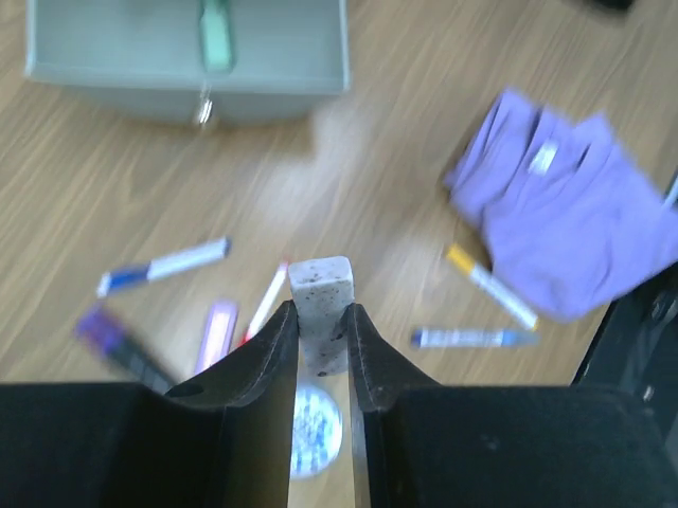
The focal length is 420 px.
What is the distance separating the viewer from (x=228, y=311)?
1.221ft

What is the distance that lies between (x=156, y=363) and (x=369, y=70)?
0.34m

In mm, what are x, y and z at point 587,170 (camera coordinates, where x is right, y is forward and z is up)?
(246, 412, 88)

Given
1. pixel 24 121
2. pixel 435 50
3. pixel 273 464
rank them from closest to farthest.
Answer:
pixel 273 464
pixel 24 121
pixel 435 50

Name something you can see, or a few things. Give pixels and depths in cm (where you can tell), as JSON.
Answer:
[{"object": "blue pen", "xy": [471, 337], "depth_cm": 41.1}, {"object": "red-tipped white pen", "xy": [266, 307]}, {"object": "blue-capped white pen", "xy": [164, 264], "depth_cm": 35.8}, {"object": "small grey speckled block", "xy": [320, 284], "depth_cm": 13.0}, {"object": "purple marker", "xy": [114, 339], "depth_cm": 33.9}, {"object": "purple cloth", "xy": [572, 222], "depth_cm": 41.6}]

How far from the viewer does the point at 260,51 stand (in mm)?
372

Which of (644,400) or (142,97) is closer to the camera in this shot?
(142,97)

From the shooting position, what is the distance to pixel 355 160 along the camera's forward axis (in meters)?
0.41

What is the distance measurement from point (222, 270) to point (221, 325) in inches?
1.94

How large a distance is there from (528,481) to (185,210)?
1.245 ft

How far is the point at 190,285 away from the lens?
1.208 feet

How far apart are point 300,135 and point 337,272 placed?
0.29 metres

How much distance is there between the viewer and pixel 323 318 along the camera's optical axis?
0.14 m

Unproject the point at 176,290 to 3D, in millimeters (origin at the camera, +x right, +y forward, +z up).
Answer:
(-146, 366, -28)

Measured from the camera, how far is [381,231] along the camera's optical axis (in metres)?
0.41

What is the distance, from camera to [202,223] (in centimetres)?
37.4

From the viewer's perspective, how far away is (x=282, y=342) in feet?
0.34

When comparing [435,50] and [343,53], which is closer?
[343,53]
